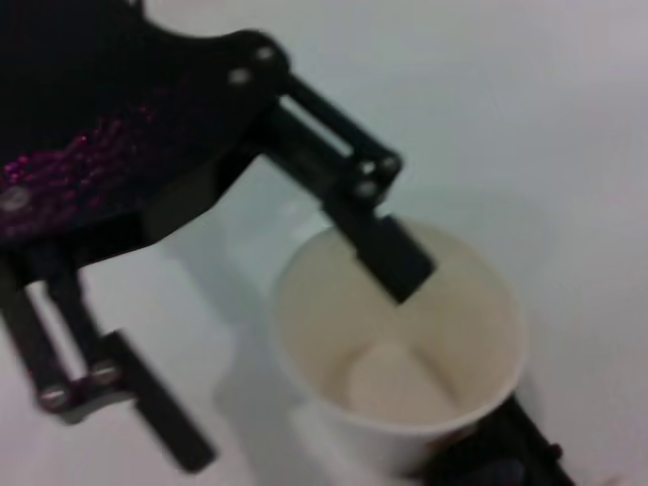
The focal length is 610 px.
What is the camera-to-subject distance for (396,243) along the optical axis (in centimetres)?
15.9

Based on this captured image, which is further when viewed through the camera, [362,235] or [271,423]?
[271,423]

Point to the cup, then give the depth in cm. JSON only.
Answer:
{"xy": [405, 353], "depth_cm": 25.7}

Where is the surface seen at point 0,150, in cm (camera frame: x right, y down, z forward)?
(-7.5, -2.1, 14.0)

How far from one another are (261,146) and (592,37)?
0.30 m

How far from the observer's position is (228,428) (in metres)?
0.25

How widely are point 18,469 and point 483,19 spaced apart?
35.8 cm

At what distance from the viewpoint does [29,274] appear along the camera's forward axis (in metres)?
0.14

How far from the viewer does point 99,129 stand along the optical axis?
14.6 cm

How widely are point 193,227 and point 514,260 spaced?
0.522 feet

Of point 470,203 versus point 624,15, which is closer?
point 470,203

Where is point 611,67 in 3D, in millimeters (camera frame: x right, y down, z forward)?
(167, -106, 370)

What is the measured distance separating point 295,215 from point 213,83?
16.2 centimetres

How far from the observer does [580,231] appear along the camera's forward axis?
0.995ft

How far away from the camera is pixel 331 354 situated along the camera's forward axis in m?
0.25

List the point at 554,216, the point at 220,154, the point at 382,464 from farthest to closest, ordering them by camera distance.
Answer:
1. the point at 554,216
2. the point at 382,464
3. the point at 220,154

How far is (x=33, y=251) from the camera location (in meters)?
0.14

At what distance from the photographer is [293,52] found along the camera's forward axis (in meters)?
0.39
